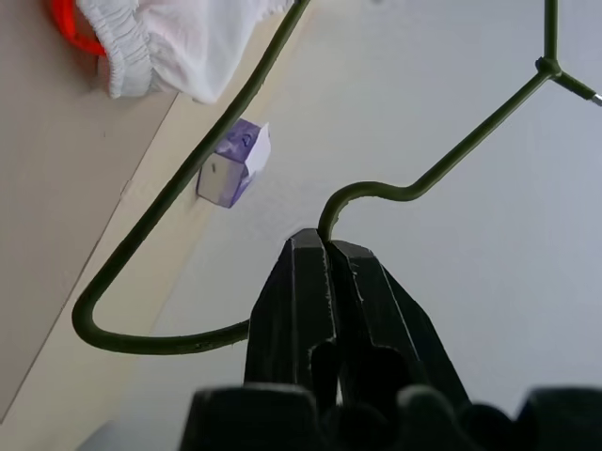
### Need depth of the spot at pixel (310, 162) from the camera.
About 78.3 centimeters.

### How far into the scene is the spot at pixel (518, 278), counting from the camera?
Roughly 72.1 centimeters.

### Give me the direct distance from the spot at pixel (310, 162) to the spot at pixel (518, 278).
47.5 centimeters

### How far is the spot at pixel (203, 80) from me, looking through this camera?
I'd estimate 31.2 centimeters.

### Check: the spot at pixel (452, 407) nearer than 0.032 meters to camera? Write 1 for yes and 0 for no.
0

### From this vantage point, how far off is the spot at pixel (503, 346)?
70.1 centimeters, roughly.

